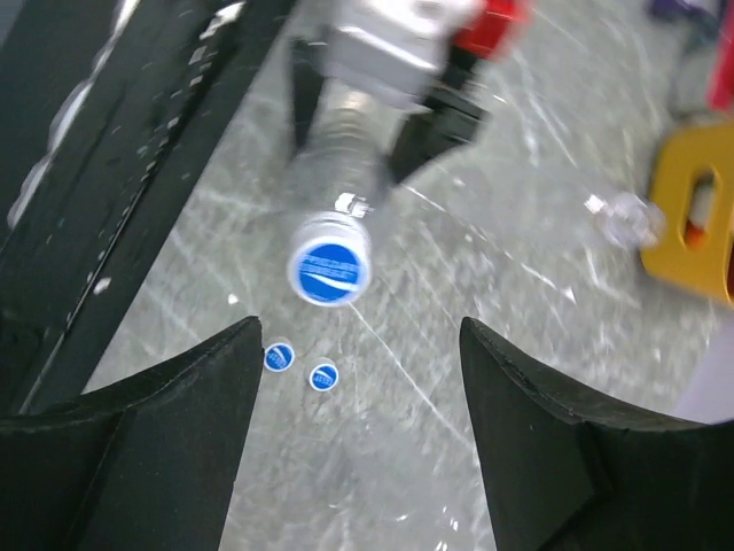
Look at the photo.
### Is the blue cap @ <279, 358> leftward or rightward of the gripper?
left

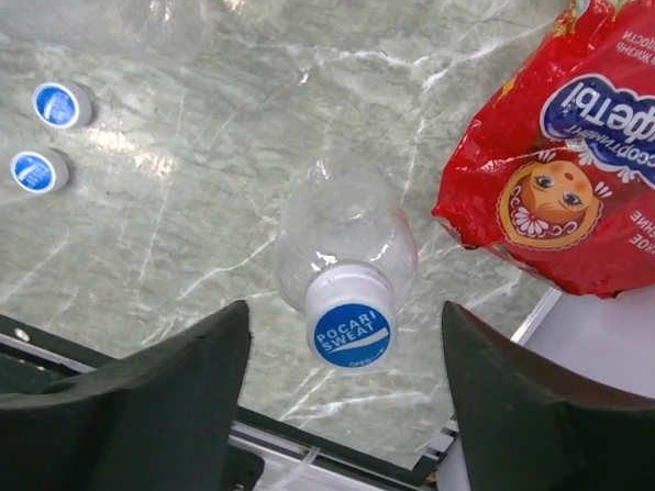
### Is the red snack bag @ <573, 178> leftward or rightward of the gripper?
right

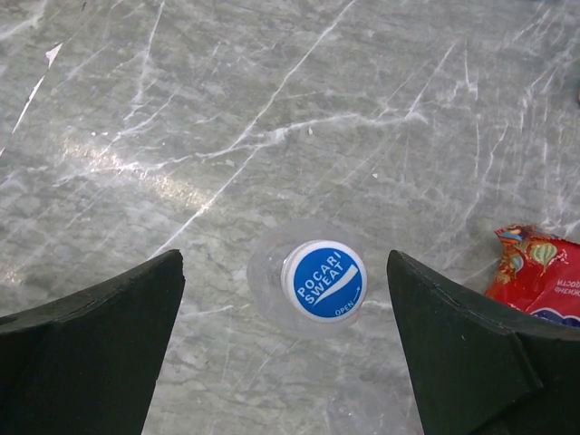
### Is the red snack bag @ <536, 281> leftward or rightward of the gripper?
right

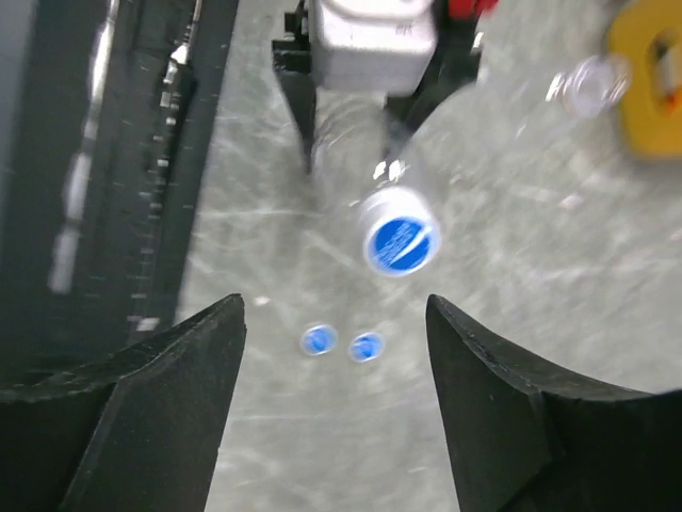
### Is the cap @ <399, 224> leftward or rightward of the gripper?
right

